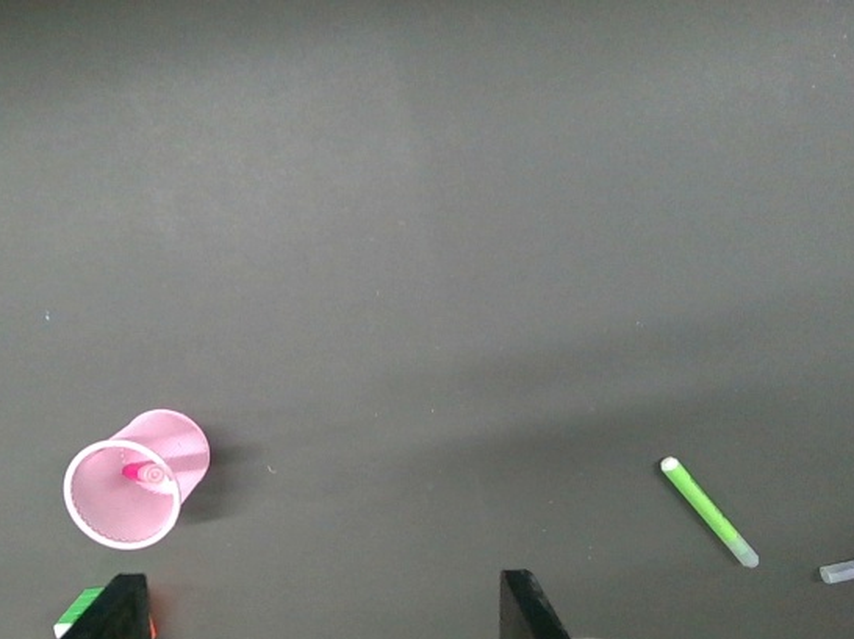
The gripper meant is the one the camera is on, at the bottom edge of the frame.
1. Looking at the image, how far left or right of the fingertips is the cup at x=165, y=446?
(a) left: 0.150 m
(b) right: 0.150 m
(a) left: 0.150 m
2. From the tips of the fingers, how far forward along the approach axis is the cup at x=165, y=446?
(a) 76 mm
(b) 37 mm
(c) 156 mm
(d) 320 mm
(d) 320 mm
